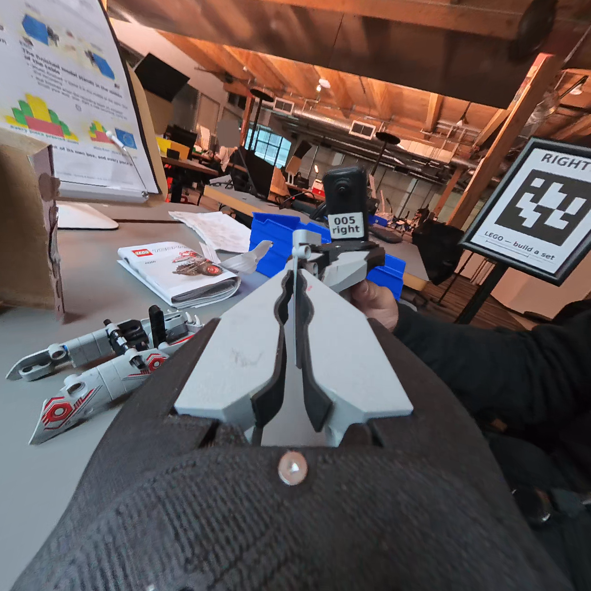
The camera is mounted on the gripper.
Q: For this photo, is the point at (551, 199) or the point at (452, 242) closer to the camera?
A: the point at (551, 199)
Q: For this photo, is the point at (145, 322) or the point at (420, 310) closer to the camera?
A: the point at (145, 322)
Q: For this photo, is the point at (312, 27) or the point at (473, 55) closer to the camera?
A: the point at (473, 55)
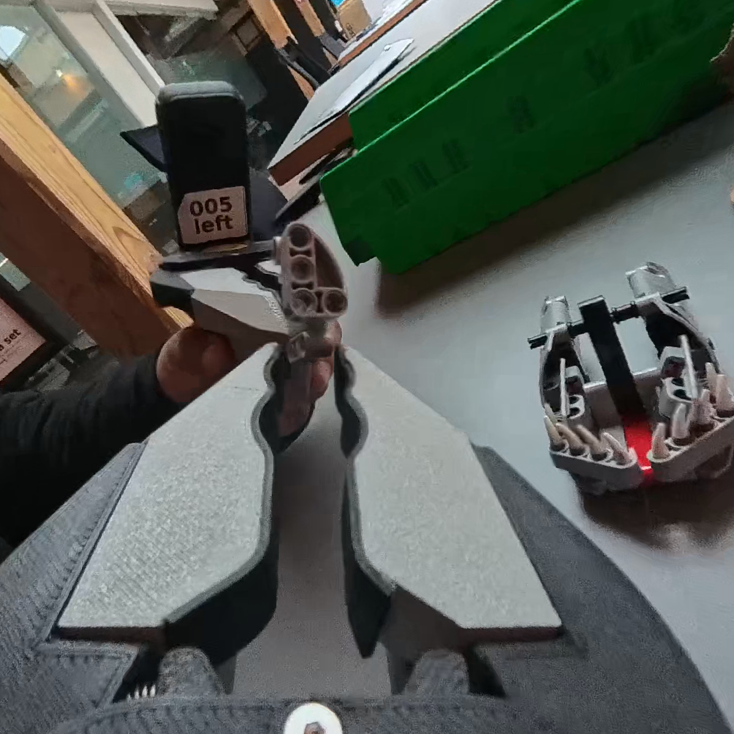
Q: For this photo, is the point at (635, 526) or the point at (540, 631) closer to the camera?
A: the point at (540, 631)
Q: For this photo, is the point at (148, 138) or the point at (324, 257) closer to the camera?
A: the point at (324, 257)
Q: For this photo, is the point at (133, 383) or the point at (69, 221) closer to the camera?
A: the point at (133, 383)
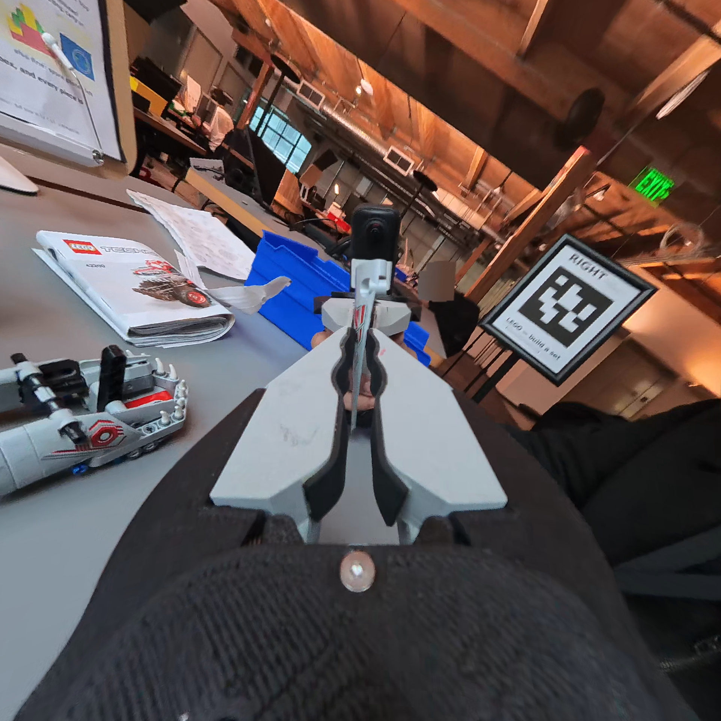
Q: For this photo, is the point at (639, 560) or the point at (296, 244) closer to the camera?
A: the point at (639, 560)
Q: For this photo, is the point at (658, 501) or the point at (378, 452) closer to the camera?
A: the point at (378, 452)
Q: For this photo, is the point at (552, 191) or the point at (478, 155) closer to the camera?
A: the point at (552, 191)
